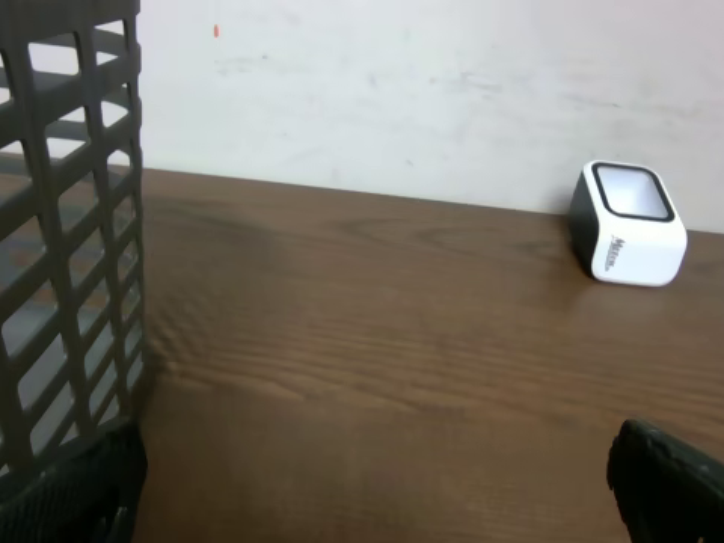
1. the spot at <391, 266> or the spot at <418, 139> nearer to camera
The spot at <391, 266>.
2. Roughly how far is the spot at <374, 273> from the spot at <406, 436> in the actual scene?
18.0 cm.
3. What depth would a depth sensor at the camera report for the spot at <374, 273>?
44.7 cm.
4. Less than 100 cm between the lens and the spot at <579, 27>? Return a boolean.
True
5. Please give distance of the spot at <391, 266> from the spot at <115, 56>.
31.0 cm.
